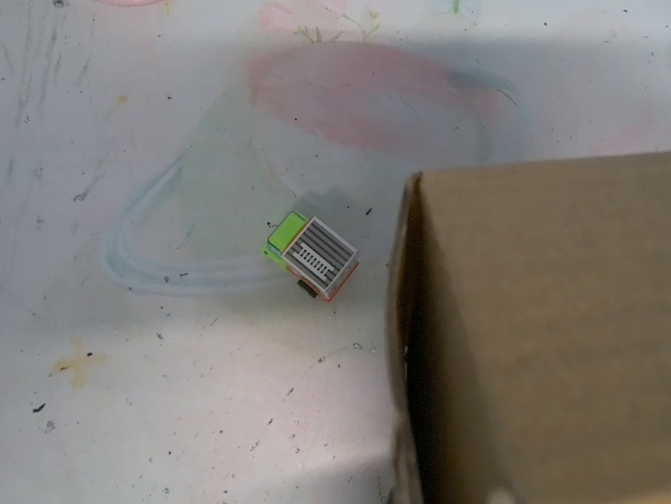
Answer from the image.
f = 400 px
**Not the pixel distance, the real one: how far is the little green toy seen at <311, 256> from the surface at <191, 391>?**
Approximately 0.095 m.

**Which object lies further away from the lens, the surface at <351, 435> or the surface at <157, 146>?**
The surface at <157, 146>, it's more distant.

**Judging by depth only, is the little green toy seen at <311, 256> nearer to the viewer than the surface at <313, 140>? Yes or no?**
Yes.

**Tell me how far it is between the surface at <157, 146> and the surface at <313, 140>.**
Roughly 0.091 m in a straight line.

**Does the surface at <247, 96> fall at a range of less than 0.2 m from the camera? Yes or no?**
No.

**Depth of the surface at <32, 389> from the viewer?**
Maybe 0.238 m.

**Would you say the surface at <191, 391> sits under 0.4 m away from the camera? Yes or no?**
Yes.

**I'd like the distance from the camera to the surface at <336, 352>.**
Its depth is about 0.235 m.

